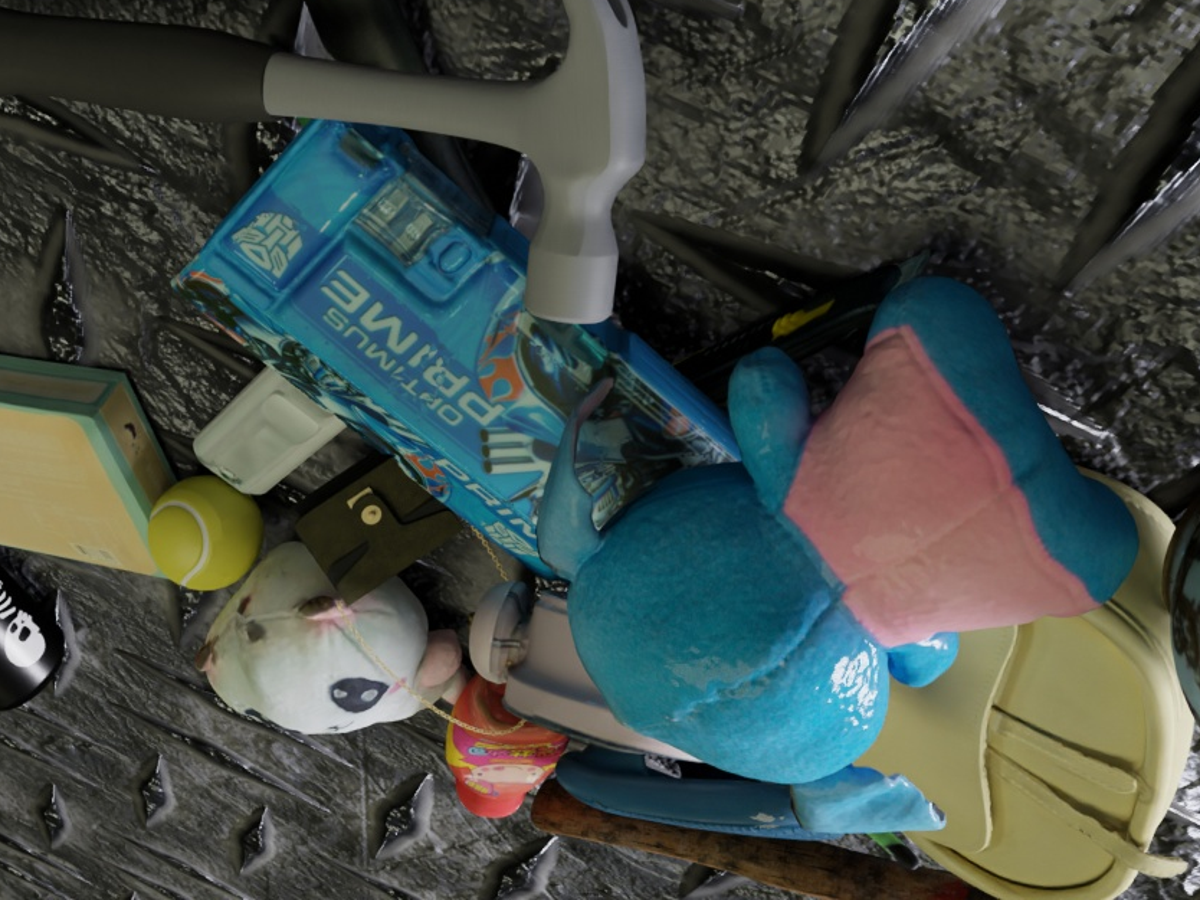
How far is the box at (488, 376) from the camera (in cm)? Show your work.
Endpoints: (258, 178), (632, 499)
Actual size ~ 20.6 cm
Size in the image = sqrt((632 - 258)**2 + (499 - 178)**2) = 493 px
Focal length ~ 1320 px
Depth = focal length * actual size / size in the image = 1320 * 20.6 / 493 = 55.2 cm
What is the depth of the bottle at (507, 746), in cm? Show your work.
Endpoints: (456, 700), (553, 773)
Actual size ~ 7.5 cm
Size in the image = sqrt((553 - 456)**2 + (773 - 700)**2) = 121 px
Depth = focal length * actual size / size in the image = 1320 * 7.5 / 121 = 81.8 cm
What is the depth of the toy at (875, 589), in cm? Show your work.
Endpoints: (606, 703), (1107, 486)
Actual size ~ 19.5 cm
Size in the image = sqrt((1107 - 606)**2 + (703 - 486)**2) = 546 px
Depth = focal length * actual size / size in the image = 1320 * 19.5 / 546 = 47.1 cm
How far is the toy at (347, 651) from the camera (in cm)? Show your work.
Endpoints: (204, 675), (462, 677)
Actual size ~ 15.1 cm
Size in the image = sqrt((462 - 204)**2 + (677 - 675)**2) = 258 px
Depth = focal length * actual size / size in the image = 1320 * 15.1 / 258 = 77.3 cm
